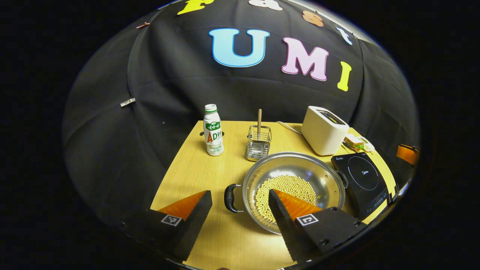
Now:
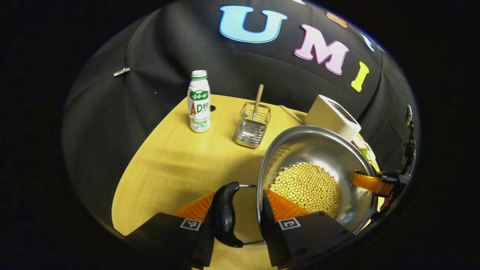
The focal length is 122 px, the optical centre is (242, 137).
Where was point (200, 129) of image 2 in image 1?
[216, 153]
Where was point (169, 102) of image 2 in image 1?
[178, 130]
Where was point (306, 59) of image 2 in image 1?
[292, 73]
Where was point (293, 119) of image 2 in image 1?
[291, 131]
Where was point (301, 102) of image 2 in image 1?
[297, 114]
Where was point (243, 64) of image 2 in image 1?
[239, 89]
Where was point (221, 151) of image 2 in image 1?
[237, 168]
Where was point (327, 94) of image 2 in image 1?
[316, 103]
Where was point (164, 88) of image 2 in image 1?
[172, 117]
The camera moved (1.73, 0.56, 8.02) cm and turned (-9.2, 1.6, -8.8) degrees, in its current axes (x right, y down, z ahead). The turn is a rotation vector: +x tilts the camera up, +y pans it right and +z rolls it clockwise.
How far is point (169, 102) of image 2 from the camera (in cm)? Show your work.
Same point in image 1: (178, 130)
Lens distortion: too large to triangulate
Estimated depth ≈ 58.2 cm
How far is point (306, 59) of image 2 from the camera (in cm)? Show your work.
Same point in image 1: (292, 73)
Lens distortion: too large to triangulate
Estimated depth ≈ 44.3 cm
